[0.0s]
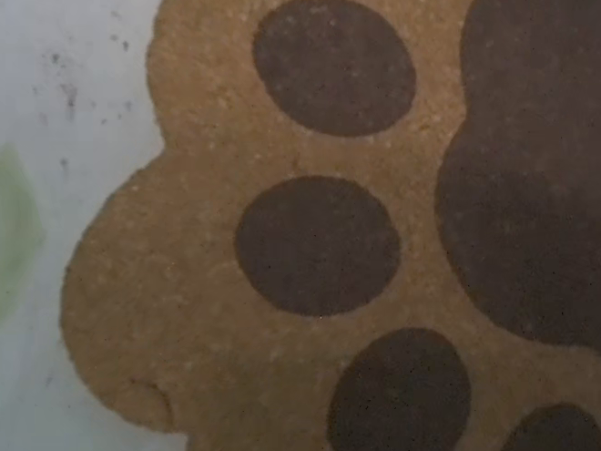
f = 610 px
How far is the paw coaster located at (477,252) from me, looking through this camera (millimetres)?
88
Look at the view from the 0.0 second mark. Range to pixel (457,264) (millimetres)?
88
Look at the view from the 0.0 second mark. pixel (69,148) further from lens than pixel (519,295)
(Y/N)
Y
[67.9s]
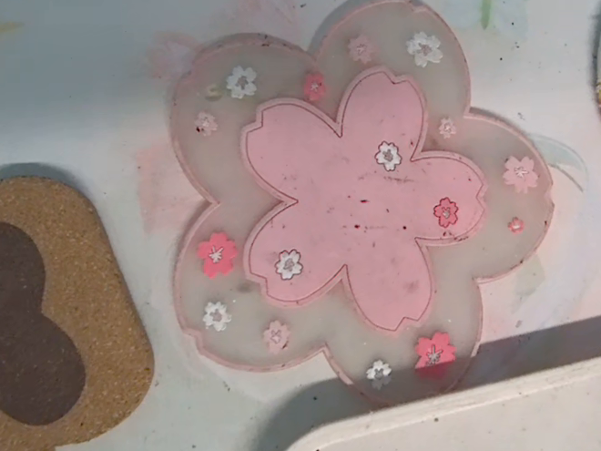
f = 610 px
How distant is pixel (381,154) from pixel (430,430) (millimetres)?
104
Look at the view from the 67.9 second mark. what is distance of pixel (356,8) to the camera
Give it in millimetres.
254
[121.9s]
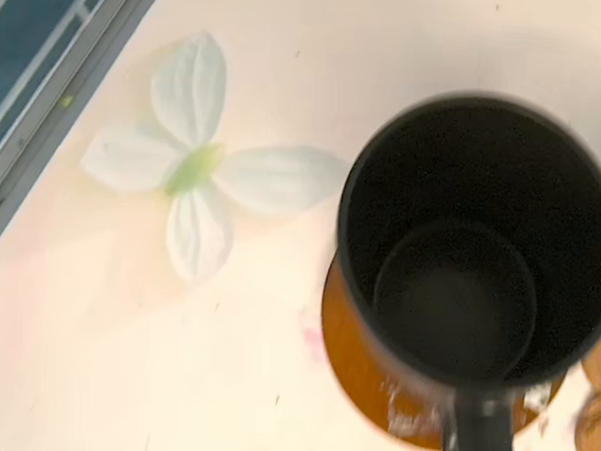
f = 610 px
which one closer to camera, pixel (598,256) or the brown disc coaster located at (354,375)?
pixel (598,256)
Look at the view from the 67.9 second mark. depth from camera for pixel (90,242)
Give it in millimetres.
245
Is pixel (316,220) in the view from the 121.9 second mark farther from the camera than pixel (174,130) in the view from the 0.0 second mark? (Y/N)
Y
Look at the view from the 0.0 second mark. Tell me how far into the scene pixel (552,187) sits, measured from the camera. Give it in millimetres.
86
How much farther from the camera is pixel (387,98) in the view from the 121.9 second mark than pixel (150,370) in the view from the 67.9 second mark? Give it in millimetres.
55
